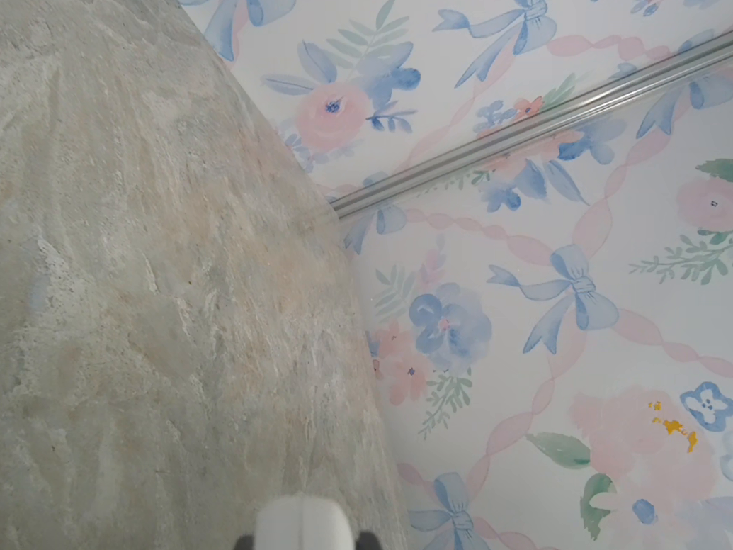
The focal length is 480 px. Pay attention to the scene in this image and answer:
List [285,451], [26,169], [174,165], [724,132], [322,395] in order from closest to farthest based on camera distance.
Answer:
[26,169]
[174,165]
[285,451]
[322,395]
[724,132]

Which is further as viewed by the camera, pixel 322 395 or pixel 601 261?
pixel 601 261

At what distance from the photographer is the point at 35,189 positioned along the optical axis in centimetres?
22.0

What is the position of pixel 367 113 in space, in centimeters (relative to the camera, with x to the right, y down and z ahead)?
(-0.5, -24.3, 78.6)

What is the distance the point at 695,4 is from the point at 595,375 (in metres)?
0.543

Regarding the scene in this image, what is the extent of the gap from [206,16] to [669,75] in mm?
772

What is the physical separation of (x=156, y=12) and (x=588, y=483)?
2.664 feet

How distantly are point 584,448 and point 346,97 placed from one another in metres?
0.622

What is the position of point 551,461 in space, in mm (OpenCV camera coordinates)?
(281, 274, 781)

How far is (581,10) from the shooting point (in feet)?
2.430

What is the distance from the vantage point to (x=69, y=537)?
0.598 feet

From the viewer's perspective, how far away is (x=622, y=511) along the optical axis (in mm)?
741

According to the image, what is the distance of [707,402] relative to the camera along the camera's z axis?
754 millimetres

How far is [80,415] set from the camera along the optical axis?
0.207 m

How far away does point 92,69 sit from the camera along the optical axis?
300 millimetres

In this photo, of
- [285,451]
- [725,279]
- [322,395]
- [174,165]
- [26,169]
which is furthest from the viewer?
[725,279]

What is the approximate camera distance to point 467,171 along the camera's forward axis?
961mm

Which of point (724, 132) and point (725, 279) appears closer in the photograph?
point (725, 279)

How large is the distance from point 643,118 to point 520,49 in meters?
0.284

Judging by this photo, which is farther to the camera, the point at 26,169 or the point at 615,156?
the point at 615,156

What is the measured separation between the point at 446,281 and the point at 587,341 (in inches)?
9.55

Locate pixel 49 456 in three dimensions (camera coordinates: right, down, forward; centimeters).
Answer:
(-13.6, 7.2, 18.4)

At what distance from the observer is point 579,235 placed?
0.872 meters
